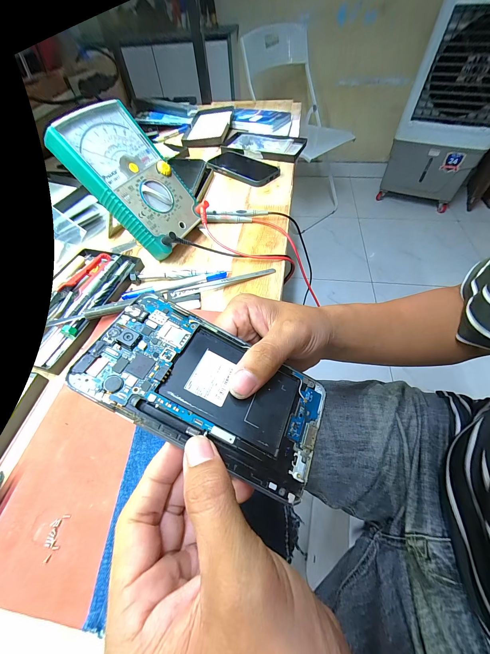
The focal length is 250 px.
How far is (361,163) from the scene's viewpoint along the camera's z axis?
2069 millimetres

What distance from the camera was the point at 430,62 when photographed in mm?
1160

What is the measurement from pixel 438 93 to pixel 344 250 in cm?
85.2

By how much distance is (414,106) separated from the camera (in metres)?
1.28

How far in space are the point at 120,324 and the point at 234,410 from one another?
91 mm

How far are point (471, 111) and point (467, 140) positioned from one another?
0.13m

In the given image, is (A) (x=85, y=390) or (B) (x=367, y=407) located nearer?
(A) (x=85, y=390)

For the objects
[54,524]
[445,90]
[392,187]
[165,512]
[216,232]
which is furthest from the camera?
[392,187]

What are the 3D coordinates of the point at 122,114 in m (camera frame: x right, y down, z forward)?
(-0.154, -0.266, 0.307)

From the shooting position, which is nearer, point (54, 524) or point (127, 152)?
point (54, 524)

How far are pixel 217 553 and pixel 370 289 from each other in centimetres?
143.3

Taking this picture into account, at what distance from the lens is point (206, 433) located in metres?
0.14

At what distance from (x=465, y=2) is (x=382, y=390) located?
1.76 metres

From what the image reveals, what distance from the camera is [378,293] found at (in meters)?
1.33

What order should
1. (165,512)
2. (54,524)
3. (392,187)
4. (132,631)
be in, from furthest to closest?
(392,187), (54,524), (165,512), (132,631)

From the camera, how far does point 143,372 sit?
0.14 m

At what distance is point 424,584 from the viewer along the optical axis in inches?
9.80

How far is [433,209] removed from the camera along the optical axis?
1680mm

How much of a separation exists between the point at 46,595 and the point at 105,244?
0.40m

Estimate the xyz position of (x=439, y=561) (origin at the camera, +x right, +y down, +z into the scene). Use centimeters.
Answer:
(19.3, 23.2, 24.3)

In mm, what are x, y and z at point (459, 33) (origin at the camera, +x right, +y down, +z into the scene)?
(974, -1333, 1113)

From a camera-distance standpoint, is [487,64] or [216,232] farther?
[487,64]

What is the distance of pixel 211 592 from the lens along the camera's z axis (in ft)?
0.28
